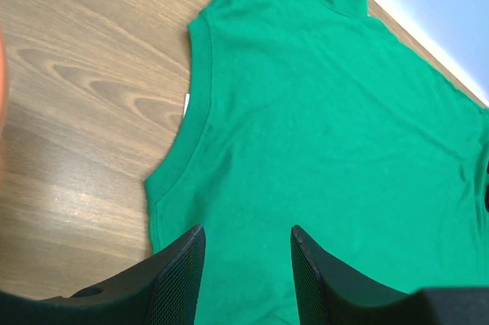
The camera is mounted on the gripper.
For the fingertips to be even with the green cloth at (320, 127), the arm must advance 9.1 inches.
Relative to the gripper, the green cloth is on the right.
